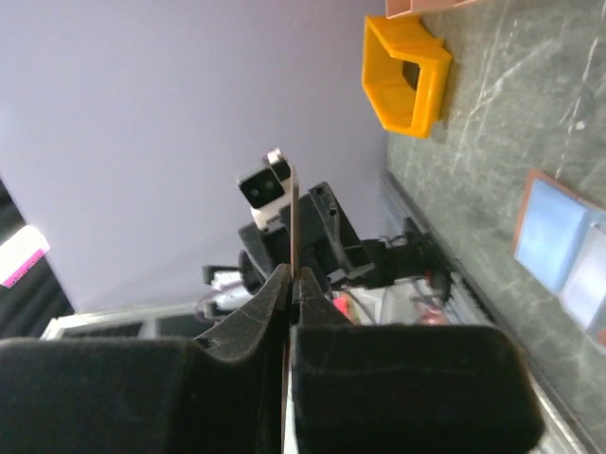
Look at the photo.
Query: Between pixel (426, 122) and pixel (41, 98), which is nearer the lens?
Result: It looks like pixel (426, 122) is nearer.
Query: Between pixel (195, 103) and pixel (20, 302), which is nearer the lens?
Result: It looks like pixel (195, 103) is nearer.
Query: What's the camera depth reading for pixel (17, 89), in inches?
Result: Around 28.6 inches.
